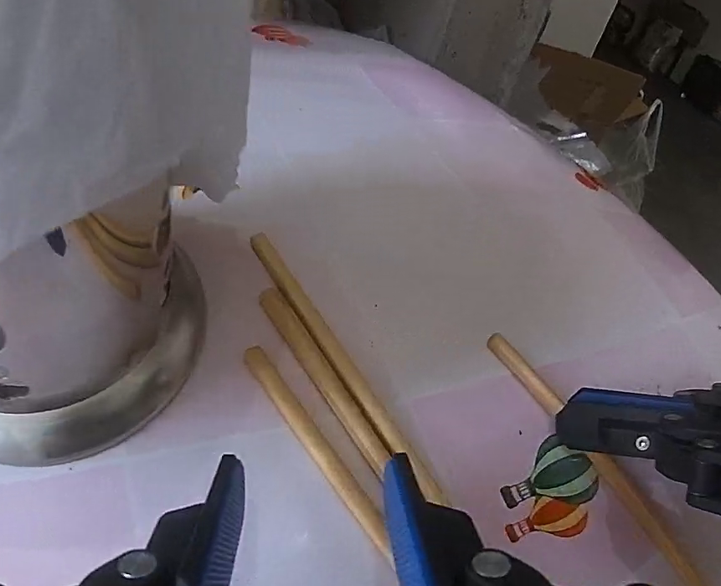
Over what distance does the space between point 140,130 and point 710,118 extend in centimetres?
453.3

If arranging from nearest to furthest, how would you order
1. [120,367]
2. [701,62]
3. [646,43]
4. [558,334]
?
1. [120,367]
2. [558,334]
3. [701,62]
4. [646,43]

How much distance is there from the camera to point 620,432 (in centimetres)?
16.1

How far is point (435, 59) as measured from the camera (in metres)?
0.49

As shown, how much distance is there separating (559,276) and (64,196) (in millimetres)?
245

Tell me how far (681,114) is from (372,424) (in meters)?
3.80

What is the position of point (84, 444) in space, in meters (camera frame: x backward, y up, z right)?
(-0.136, -0.045, -0.084)

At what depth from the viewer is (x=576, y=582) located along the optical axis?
0.15 meters

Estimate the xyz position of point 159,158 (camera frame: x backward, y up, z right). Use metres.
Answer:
(-0.086, 0.025, -0.036)

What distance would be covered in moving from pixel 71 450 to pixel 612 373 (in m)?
0.23

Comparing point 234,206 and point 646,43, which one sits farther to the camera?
point 646,43

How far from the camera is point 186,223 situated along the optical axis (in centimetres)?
21.7

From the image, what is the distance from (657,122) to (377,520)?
4.713 ft

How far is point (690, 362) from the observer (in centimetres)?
24.9

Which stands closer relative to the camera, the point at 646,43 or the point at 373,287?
the point at 373,287

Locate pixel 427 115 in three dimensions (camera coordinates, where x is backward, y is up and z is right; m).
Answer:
(-0.350, 0.126, 0.049)

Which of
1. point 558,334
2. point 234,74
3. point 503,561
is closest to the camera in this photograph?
point 503,561

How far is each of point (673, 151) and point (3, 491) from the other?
2.83 meters

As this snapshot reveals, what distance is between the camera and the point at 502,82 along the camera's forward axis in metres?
0.55

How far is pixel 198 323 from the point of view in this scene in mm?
179

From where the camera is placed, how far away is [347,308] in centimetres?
20.6

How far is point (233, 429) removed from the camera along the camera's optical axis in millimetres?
158

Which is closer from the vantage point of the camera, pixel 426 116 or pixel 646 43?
pixel 426 116
